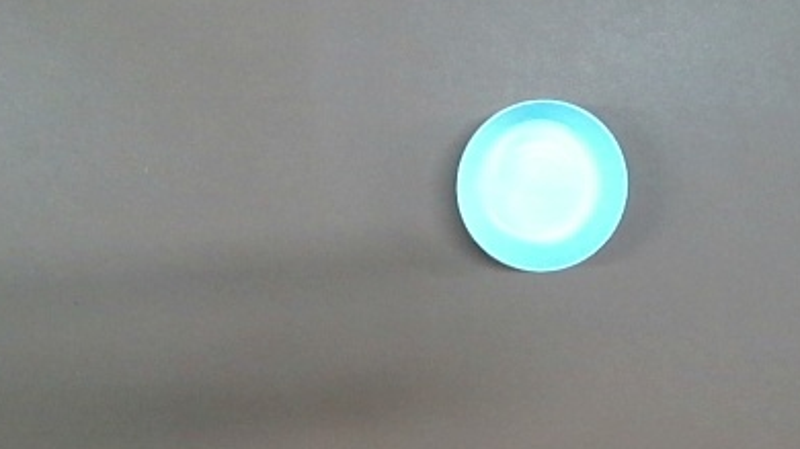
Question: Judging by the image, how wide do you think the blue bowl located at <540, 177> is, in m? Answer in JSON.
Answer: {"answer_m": 0.122}

